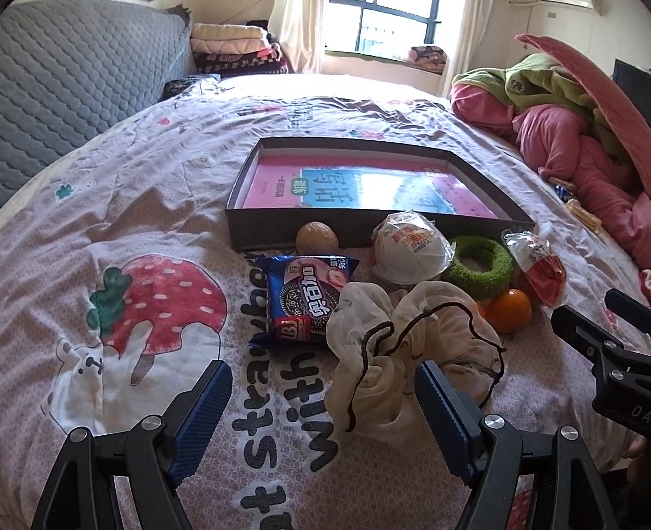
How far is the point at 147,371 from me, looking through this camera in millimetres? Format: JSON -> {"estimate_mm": 131}
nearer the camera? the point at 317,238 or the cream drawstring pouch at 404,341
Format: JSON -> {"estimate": "cream drawstring pouch"}
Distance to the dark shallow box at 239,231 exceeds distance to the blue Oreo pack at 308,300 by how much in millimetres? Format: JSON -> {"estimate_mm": 57}
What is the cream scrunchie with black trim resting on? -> It is resting on the patterned bedsheet.
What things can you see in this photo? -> A bed with a printed sheet, a shallow black-edged box, a snack packet, a walnut, a wrapped white item, a green ring, an orange fruit, a red item in clear wrapping, a cream scrunchie, a pink and green blanket, folded cloths, a window with curtains and black gripper jaws.
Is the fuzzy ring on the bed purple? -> No, the fuzzy ring is green.
